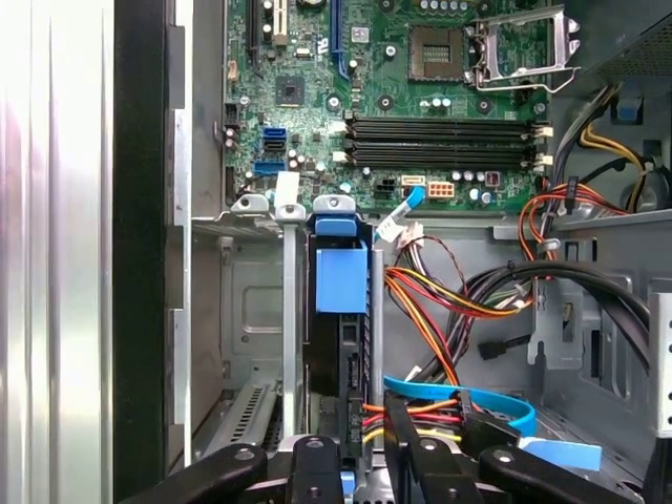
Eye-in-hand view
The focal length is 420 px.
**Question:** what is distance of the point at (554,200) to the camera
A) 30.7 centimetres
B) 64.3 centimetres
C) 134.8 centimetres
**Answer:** A) 30.7 centimetres

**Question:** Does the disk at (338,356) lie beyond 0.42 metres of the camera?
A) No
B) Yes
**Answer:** A) No

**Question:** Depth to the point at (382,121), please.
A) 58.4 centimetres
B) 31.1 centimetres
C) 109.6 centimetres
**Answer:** B) 31.1 centimetres

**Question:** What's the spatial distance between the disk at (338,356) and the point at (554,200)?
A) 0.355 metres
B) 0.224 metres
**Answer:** B) 0.224 metres

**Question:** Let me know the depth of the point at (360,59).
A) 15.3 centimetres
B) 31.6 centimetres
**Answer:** B) 31.6 centimetres

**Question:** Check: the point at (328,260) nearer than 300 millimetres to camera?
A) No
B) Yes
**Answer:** B) Yes

